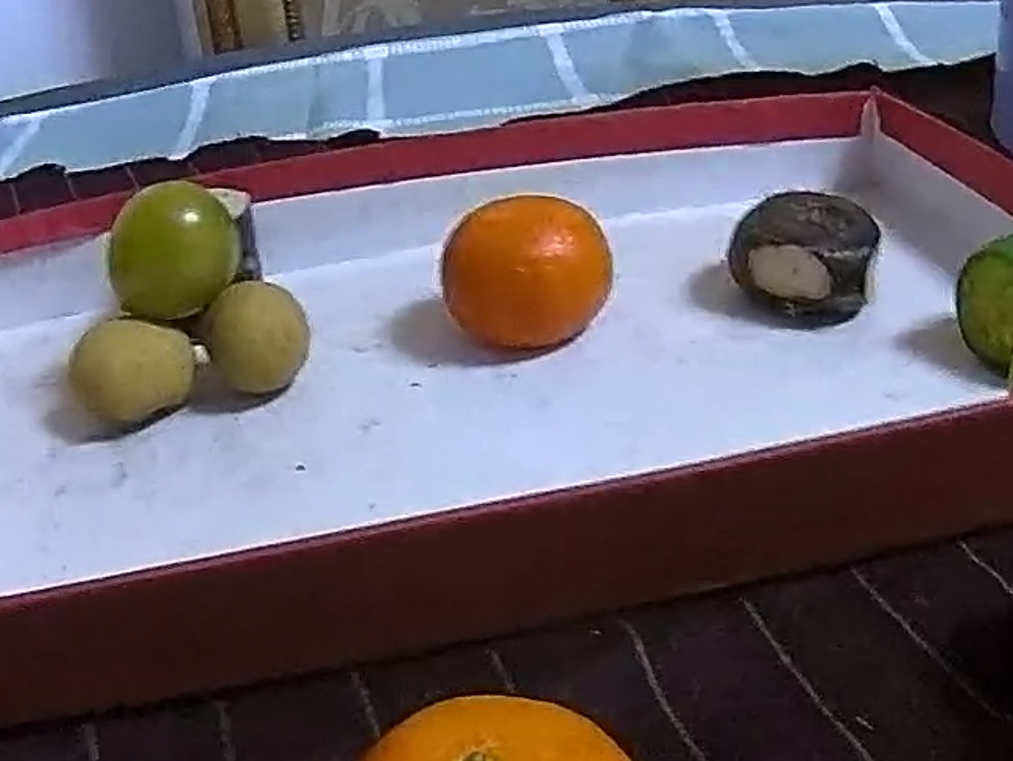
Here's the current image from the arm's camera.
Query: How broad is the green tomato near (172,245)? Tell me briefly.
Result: The real width of the green tomato near (172,245) is roughly 0.033 meters.
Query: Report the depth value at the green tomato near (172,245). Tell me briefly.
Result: The green tomato near (172,245) sits 0.266 meters from the camera.
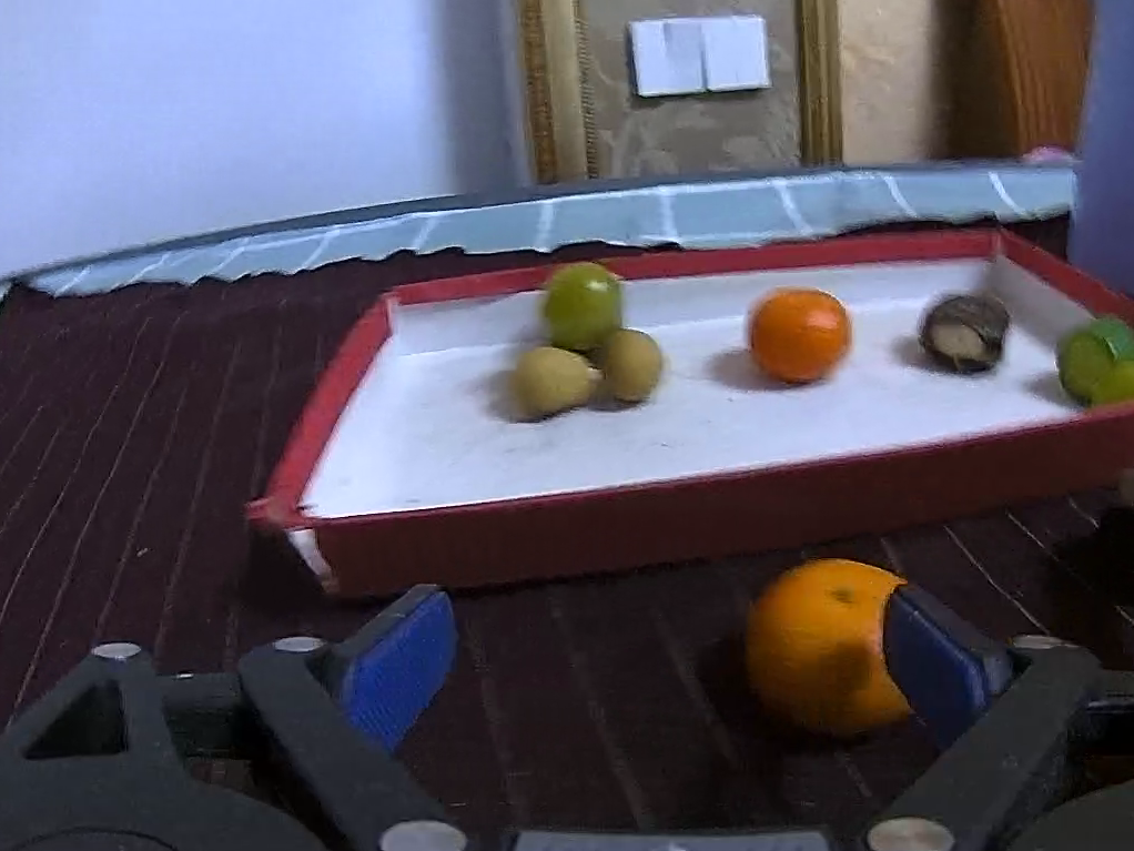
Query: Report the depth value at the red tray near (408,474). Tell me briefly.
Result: The red tray near (408,474) sits 0.287 meters from the camera.
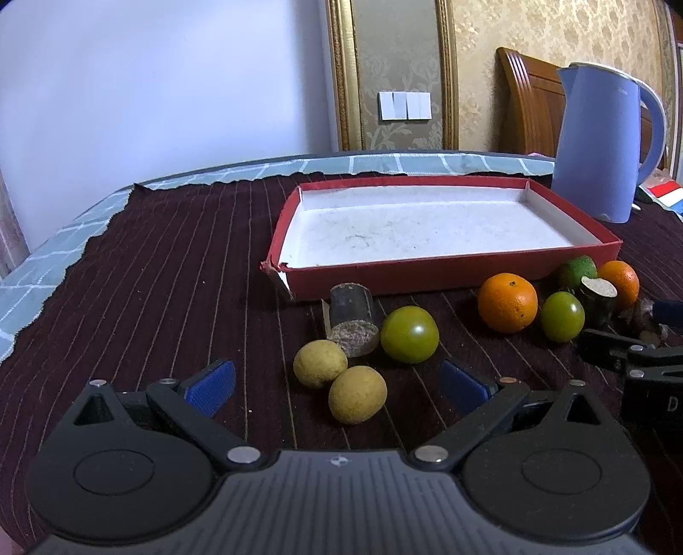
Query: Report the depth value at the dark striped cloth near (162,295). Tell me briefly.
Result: The dark striped cloth near (162,295) sits 0.261 meters from the camera.
